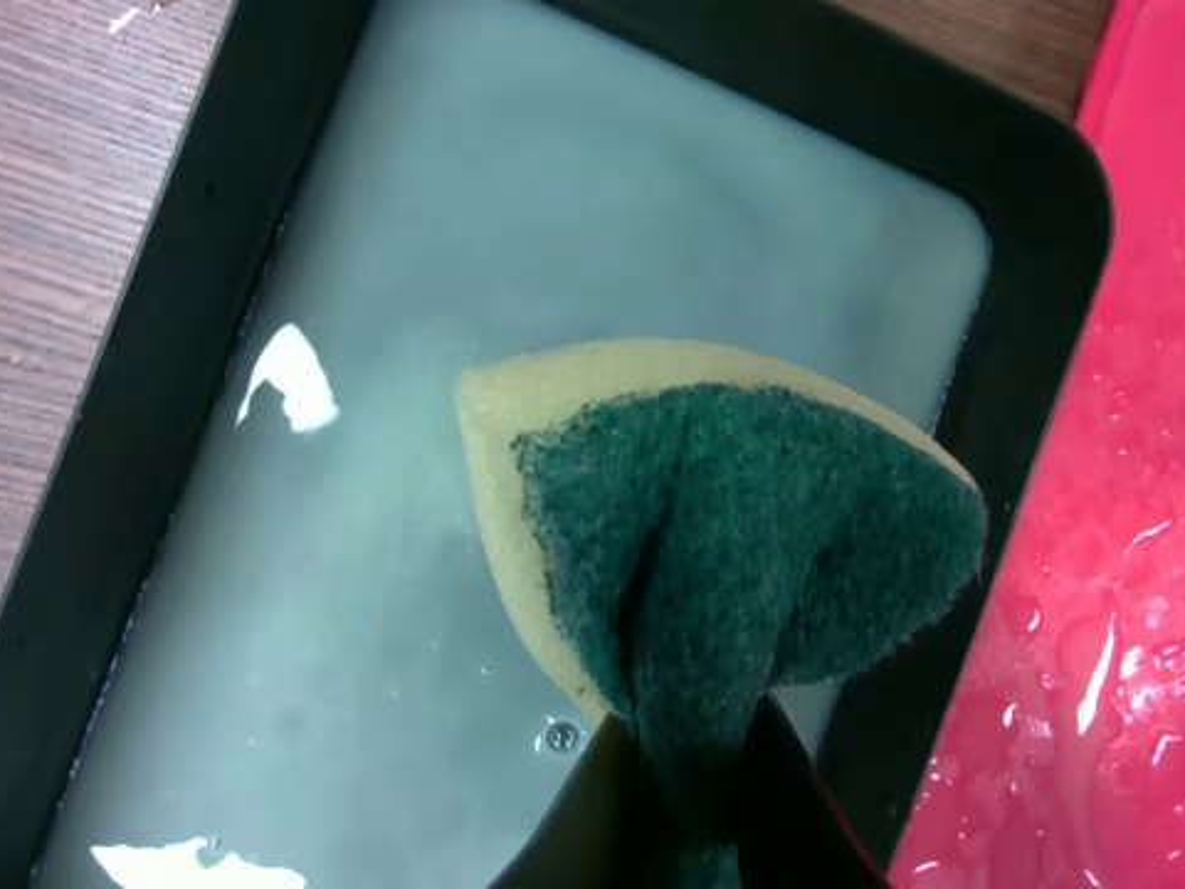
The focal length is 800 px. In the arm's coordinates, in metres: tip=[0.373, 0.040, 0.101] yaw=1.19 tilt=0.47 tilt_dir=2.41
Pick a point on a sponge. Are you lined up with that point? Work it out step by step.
Sponge: pixel (734, 522)
Spot straight below the gripper: (691, 729)
Offset right in the picture ≈ 0.001 m
Offset up in the picture ≈ 0.026 m
Picture right, in the arm's axes = (cos(yaw), sin(yaw)) = (cos(1.19), sin(1.19)) = (0.372, 0.928)
Picture up, in the arm's axes = (-sin(yaw), cos(yaw)) = (-0.928, 0.372)
Move = offset right · picture right + offset up · picture up = 0.001 · (0.372, 0.928) + 0.026 · (-0.928, 0.372) = (-0.024, 0.011) m
Target = tip + move = (0.373, 0.040) + (-0.024, 0.011) = (0.349, 0.051) m
Distance to move = √((-0.024)² + 0.011²) = 0.026 m
Lined up (within 0.02 m)? 0.026 ≥ 0.02, so no
